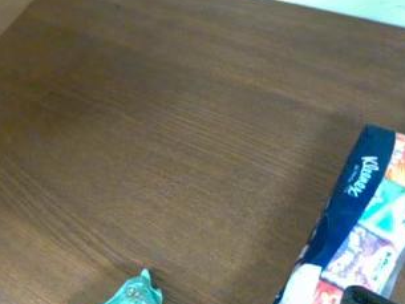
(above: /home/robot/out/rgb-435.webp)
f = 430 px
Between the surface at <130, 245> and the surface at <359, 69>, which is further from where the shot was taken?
the surface at <359, 69>
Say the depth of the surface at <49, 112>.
approximately 547 mm
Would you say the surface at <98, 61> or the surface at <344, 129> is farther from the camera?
the surface at <98, 61>
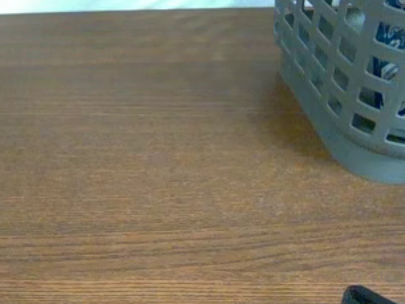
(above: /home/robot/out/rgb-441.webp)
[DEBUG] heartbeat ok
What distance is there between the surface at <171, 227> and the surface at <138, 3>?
approximately 390 mm
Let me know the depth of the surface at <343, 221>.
approximately 326 mm
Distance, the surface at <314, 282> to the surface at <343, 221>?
approximately 61 mm
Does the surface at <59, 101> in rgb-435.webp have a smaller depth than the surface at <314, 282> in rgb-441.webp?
no
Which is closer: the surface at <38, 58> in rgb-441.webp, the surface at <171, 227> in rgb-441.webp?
the surface at <171, 227> in rgb-441.webp
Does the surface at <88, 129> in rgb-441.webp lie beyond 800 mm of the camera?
no
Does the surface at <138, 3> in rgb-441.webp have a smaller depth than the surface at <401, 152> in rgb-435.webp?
no
